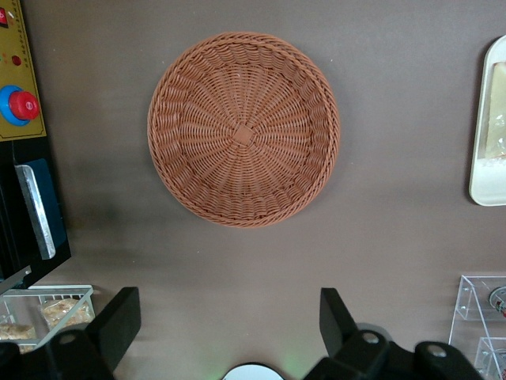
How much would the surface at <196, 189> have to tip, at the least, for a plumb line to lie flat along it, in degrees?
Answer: about 35°
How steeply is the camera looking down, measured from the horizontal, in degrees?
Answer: about 72°
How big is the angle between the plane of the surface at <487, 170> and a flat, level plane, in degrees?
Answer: about 1°
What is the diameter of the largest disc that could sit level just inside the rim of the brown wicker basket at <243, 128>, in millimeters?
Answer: about 273 millimeters
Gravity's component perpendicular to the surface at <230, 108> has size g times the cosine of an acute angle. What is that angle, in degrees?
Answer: about 3°
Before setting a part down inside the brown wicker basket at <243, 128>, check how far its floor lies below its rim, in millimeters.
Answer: about 44 millimeters
